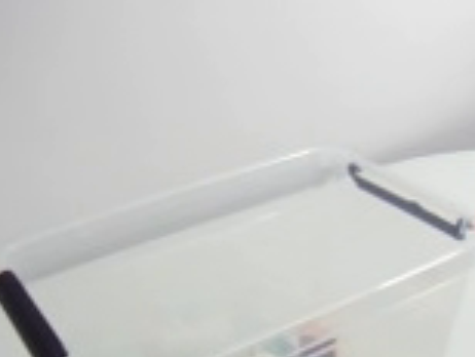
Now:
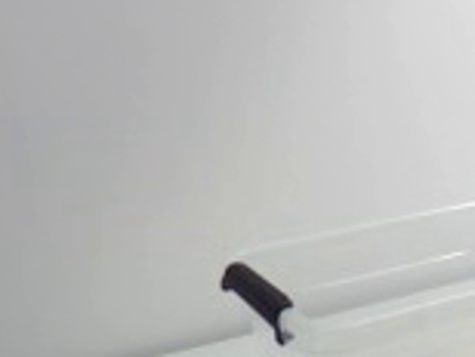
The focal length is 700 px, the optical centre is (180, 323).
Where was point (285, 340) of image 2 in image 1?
out of view
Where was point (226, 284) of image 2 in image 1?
out of view
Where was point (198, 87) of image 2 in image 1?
out of view
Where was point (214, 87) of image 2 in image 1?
out of view
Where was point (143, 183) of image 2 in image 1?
out of view
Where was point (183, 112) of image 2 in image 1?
out of view
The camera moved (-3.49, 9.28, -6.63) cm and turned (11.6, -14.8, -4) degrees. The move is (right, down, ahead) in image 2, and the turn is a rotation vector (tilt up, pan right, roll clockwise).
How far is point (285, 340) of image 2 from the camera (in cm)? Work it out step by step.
Match in image 1: out of view, so can't triangulate
Depth by eye: about 39.7 cm
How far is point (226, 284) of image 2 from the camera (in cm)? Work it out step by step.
Match in image 1: out of view, so can't triangulate
Depth by eye: about 49.1 cm
